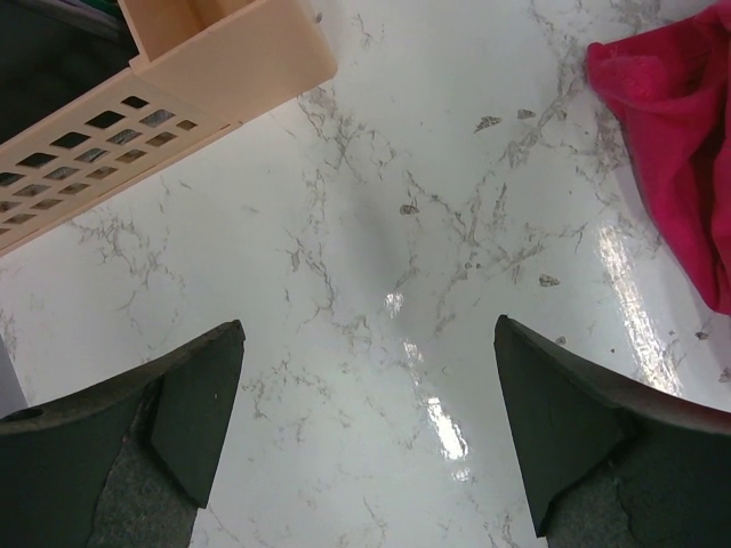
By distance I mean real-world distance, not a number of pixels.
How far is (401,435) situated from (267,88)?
0.680 ft

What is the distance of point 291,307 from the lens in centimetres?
26.8

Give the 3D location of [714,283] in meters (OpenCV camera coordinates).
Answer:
(0.170, 0.004, 0.220)

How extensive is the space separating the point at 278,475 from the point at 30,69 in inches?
9.57

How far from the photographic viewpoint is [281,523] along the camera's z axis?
280 mm

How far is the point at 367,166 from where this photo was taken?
0.253 metres

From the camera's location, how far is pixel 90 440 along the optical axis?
69mm

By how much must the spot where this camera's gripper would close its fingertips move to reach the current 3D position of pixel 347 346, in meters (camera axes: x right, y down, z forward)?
(-0.013, 0.023, 0.115)

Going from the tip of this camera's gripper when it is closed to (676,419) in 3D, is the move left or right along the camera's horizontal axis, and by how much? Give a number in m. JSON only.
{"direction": "right", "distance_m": 0.049}

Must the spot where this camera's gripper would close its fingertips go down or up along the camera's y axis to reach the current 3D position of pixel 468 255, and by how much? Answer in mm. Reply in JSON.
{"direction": "up", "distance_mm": 30}

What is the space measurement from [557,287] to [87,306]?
29.1 cm

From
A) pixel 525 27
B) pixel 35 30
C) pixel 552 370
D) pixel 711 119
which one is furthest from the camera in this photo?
pixel 525 27

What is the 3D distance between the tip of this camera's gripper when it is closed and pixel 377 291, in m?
0.110

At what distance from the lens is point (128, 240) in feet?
0.924

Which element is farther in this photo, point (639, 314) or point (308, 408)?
point (308, 408)

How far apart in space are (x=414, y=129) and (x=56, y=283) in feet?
0.824

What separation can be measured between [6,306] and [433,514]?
0.311 m

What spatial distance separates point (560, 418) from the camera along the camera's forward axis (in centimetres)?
9.7

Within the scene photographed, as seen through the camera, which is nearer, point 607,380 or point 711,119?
point 607,380

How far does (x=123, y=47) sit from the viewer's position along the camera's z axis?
0.618 ft

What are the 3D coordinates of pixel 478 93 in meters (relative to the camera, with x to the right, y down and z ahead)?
(0.057, -0.099, 0.241)

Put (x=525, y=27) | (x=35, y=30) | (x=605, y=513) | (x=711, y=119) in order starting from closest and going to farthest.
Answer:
(x=605, y=513) → (x=35, y=30) → (x=711, y=119) → (x=525, y=27)

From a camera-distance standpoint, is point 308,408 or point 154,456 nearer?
point 154,456

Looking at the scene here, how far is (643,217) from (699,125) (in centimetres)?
4.9

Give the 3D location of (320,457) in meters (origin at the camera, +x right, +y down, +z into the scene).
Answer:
(-0.032, 0.111, 0.272)

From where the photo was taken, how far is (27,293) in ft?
0.974

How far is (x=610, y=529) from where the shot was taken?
0.078 m
